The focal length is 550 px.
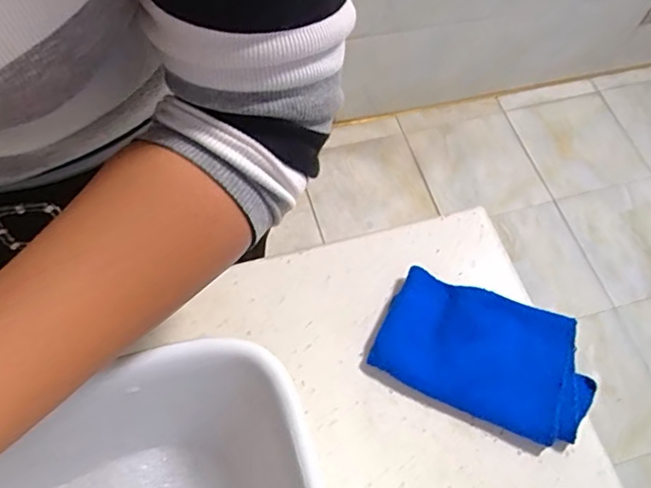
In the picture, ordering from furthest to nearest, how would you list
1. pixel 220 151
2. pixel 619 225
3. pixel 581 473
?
pixel 619 225, pixel 581 473, pixel 220 151

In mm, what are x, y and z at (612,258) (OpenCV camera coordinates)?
(649, 34, 1251)

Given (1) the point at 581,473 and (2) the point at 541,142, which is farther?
(2) the point at 541,142

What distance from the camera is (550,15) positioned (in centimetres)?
130.0

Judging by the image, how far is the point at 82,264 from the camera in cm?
21.5

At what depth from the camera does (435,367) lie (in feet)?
1.317

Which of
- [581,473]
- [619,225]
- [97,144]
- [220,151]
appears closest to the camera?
[220,151]

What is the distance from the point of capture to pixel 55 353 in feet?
0.693

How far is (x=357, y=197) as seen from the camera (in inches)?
52.59

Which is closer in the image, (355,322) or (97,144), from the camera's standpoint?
(97,144)

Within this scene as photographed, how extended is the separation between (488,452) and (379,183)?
3.384 feet

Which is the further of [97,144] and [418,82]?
[418,82]

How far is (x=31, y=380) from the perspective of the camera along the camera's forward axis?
0.208 m

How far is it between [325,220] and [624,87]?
0.951 m

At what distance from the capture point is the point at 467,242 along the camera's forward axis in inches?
17.87

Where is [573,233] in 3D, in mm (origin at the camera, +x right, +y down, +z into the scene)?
(581, -25, 1291)

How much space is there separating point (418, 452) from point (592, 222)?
43.21 inches

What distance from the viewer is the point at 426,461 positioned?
0.378 m

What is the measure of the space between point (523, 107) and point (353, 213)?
0.652 m

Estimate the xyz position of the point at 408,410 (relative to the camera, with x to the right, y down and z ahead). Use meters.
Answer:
(0.059, 0.119, 0.391)

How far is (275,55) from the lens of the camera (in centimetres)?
22.1

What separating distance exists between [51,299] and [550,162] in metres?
1.398

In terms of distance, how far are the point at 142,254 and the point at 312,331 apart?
213 mm
